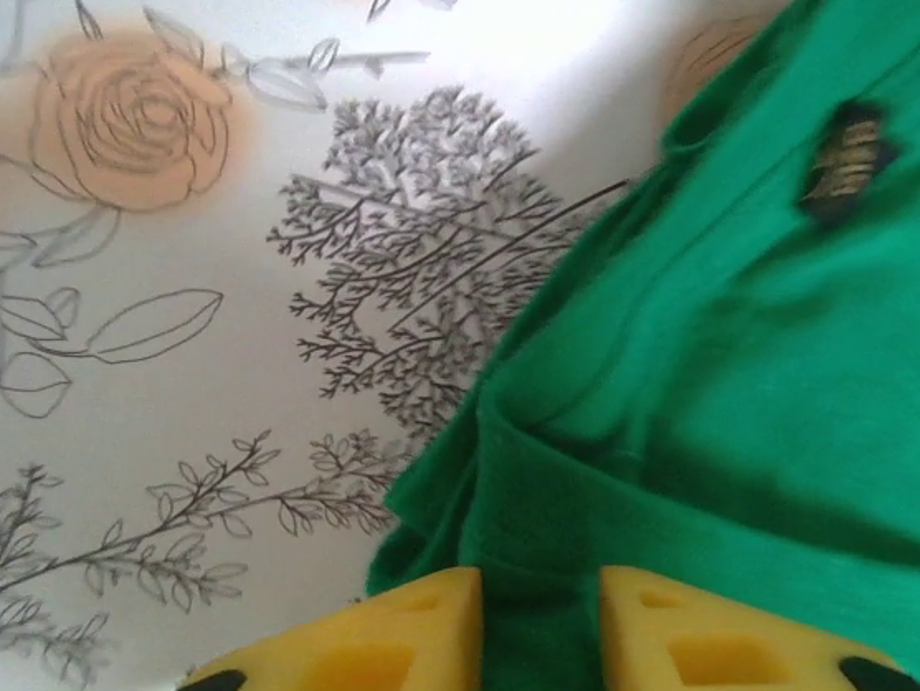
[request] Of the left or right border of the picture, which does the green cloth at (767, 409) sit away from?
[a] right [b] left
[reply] [b] left
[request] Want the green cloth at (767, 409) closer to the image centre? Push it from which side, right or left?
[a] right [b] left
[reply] [a] right
